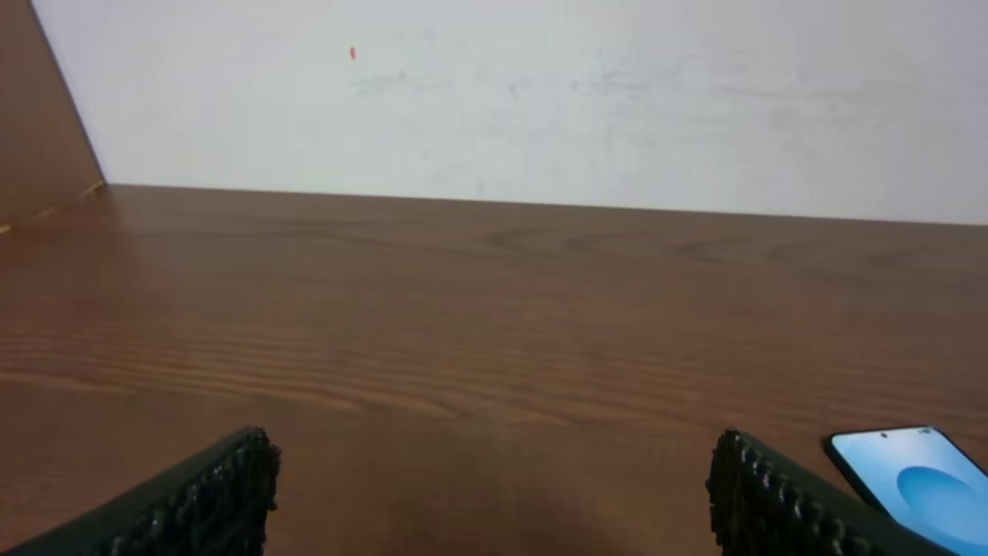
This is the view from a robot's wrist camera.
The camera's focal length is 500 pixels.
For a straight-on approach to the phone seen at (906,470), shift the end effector 23.3cm to the right and 15.0cm down.
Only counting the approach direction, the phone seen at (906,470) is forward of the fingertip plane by 13.5cm.
